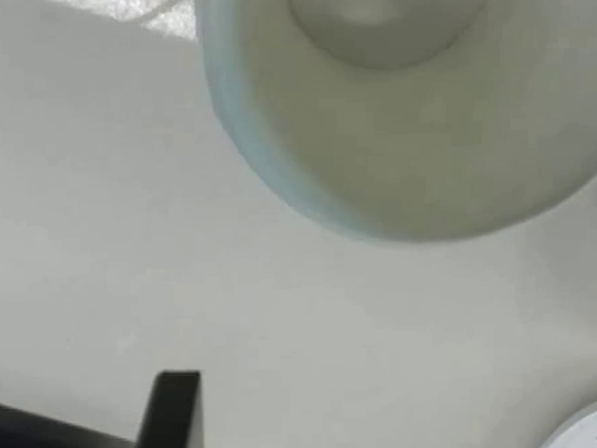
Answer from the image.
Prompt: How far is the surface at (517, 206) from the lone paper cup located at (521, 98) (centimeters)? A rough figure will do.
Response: Roughly 4 cm.

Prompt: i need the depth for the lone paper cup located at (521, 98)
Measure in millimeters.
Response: Roughly 238 mm.

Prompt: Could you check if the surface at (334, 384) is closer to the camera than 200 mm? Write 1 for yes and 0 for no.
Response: 0

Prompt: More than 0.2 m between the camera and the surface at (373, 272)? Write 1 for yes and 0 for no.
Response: 1

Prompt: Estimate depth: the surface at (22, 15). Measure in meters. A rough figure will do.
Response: Roughly 0.29 m.

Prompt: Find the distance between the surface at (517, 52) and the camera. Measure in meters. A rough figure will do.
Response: Roughly 0.25 m.

